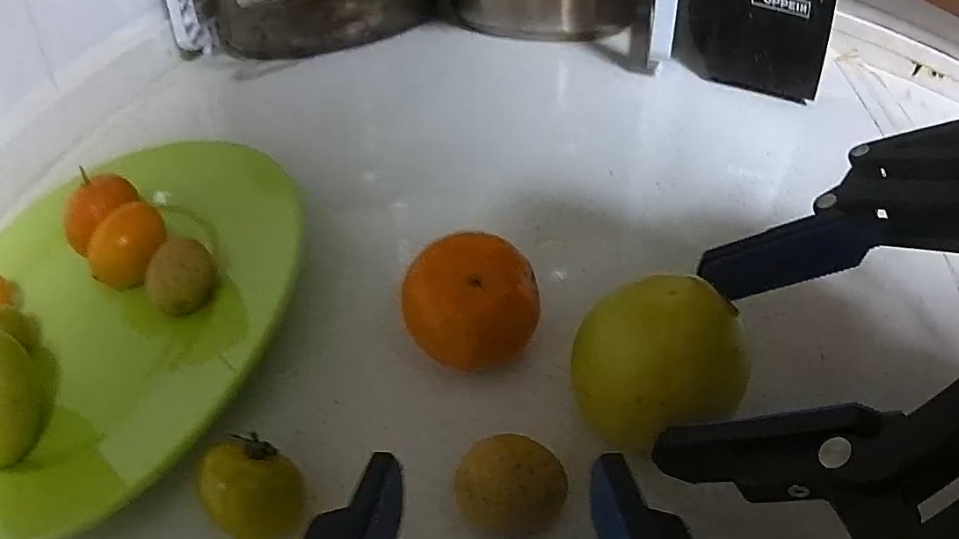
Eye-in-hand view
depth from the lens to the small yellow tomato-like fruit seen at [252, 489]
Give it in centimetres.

approximately 12.1 cm

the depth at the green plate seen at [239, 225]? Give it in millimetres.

approximately 202 mm

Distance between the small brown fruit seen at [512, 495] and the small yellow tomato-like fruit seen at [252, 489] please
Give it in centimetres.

approximately 6.4 cm

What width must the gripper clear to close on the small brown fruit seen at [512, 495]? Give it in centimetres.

approximately 2.8 cm

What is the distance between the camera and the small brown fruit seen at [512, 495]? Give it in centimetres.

approximately 12.4 cm

